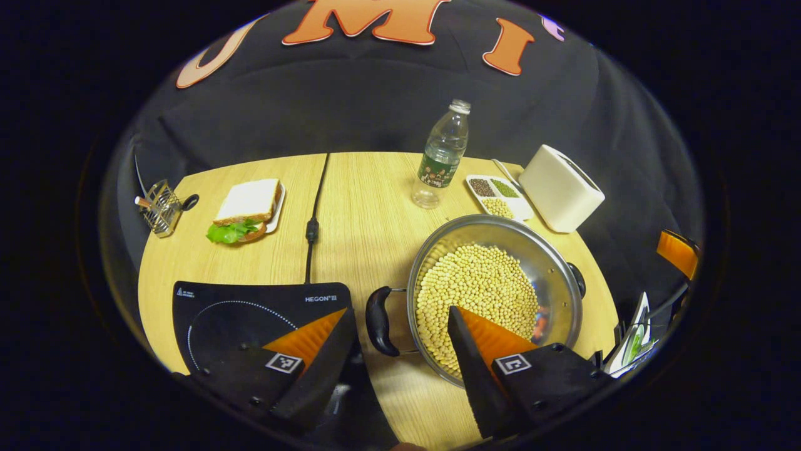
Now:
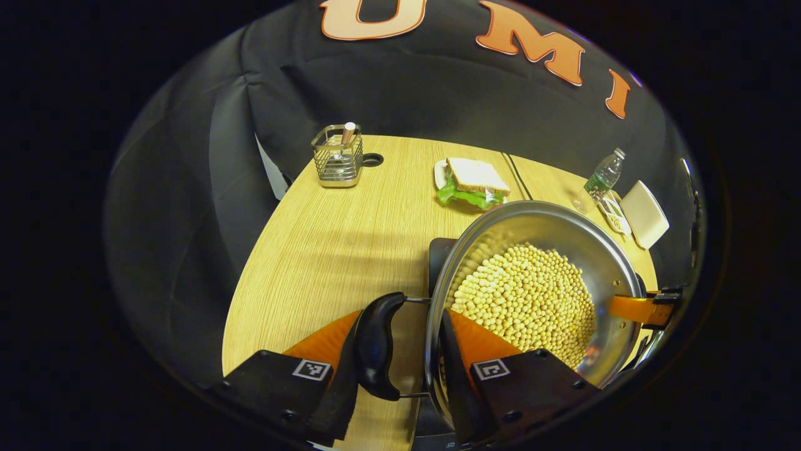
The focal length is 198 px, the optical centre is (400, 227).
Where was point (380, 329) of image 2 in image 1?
on the gripper
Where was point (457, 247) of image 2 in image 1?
moved
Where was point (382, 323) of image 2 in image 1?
on the gripper
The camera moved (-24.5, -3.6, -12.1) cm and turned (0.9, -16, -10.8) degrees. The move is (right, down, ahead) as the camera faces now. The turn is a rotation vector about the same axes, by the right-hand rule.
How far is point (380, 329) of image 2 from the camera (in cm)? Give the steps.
In image 1: it moves with the camera, so can't triangulate
Estimated depth ≈ 10.7 cm
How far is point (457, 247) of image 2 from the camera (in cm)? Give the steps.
In image 1: it moved, so can't triangulate
Estimated depth ≈ 13.4 cm
